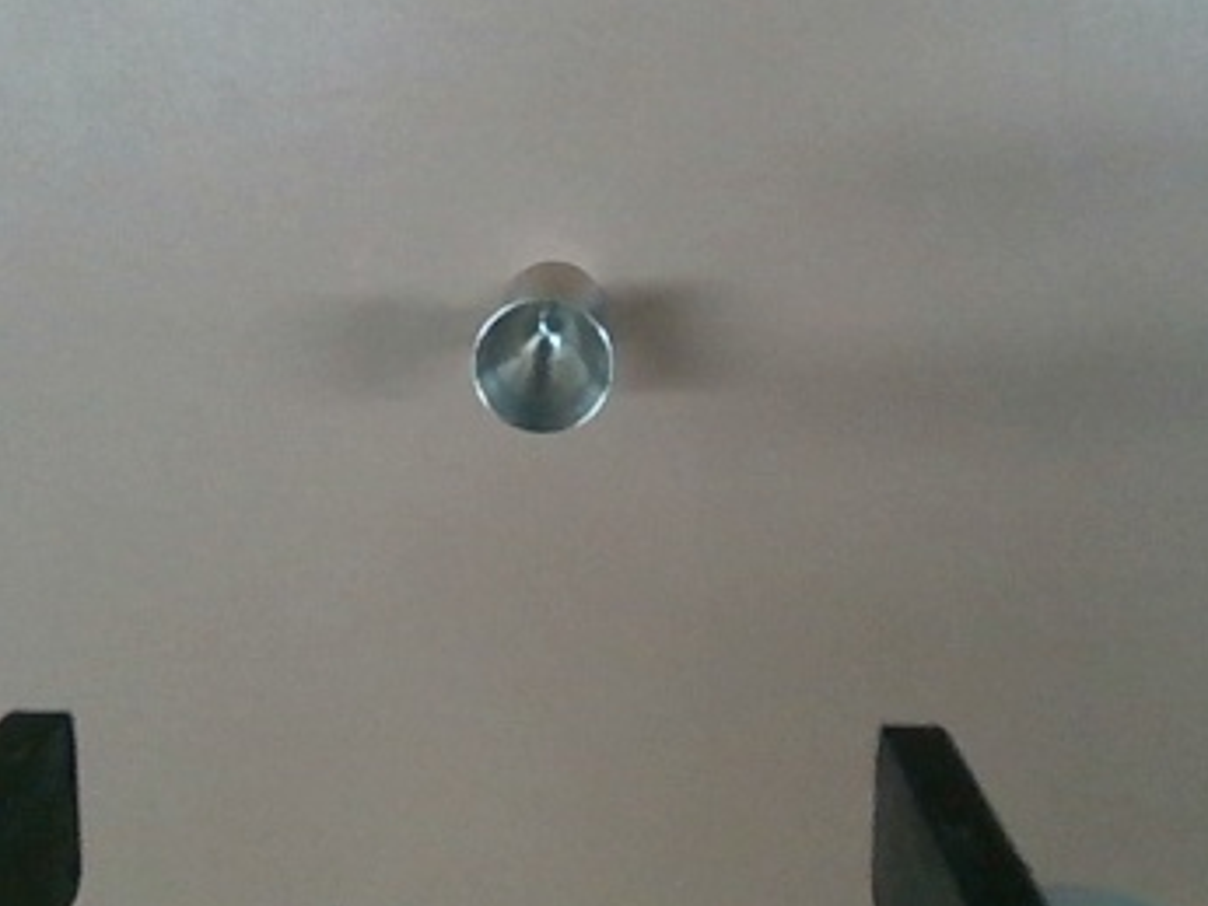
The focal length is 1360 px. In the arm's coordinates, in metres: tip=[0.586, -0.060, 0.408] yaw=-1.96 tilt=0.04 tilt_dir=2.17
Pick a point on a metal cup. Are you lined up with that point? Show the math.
Metal cup: pixel (540, 351)
Spot straight below the gripper: (555, 350)
Gap right in the picture ≈ -0.005 m
Gap up in the picture ≈ -0.001 m
Picture right, in the arm's axes = (cos(yaw), sin(yaw)) = (cos(-1.96), sin(-1.96)) = (-0.379, -0.925)
Picture up, in the arm's axes = (-sin(yaw), cos(yaw)) = (0.925, -0.379)
Move = gap right × picture right + gap up × picture up = -0.005 × (-0.379, -0.925) + (-0.001) × (0.925, -0.379) = (0.001, 0.005) m
Target = tip + move = (0.586, -0.060) + (0.001, 0.005) = (0.587, -0.055) m
Distance to move = √(0.001² + 0.005²) = 0.005 m
Lined up (within 0.02 m)? 0.005 < 0.02, so yes
